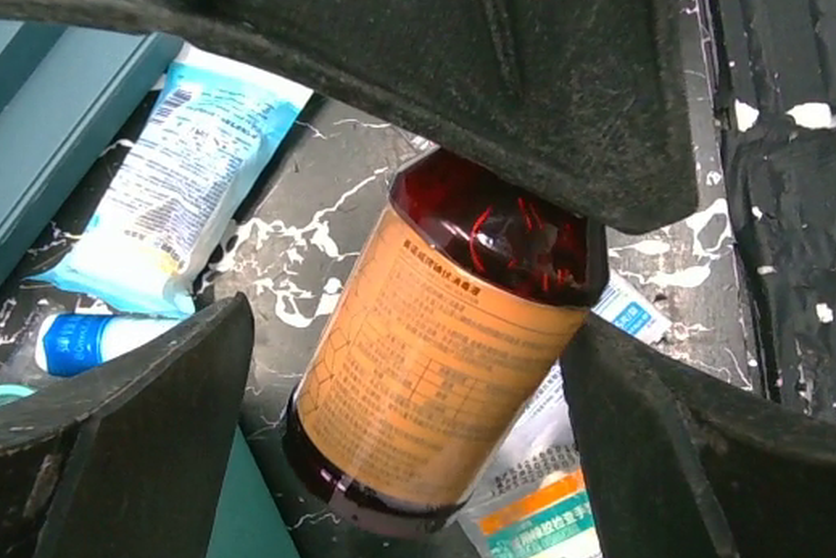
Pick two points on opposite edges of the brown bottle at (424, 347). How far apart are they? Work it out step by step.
True size ≈ 3.8 cm
Opposite edges: (339, 305), (525, 398)
Apparent size = √((525 − 339)² + (398 − 305)²) = 208 px
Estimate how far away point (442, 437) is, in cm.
11.2
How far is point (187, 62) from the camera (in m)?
0.344
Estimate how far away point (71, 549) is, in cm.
7.1
